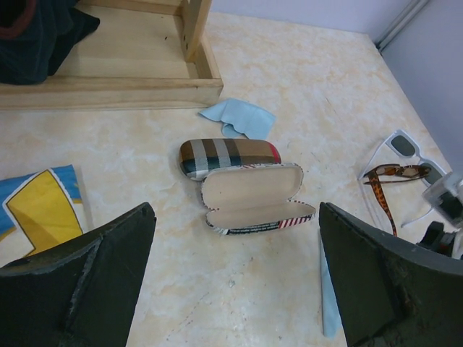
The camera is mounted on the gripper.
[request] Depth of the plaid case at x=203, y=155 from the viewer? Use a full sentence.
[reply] The estimated depth of the plaid case at x=203, y=155 from the camera is 38.9 cm.
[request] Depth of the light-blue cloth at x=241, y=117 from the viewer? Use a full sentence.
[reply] The estimated depth of the light-blue cloth at x=241, y=117 from the camera is 48.3 cm.
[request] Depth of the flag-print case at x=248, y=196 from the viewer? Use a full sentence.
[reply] The estimated depth of the flag-print case at x=248, y=196 from the camera is 41.7 cm.
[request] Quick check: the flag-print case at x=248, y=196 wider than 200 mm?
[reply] no
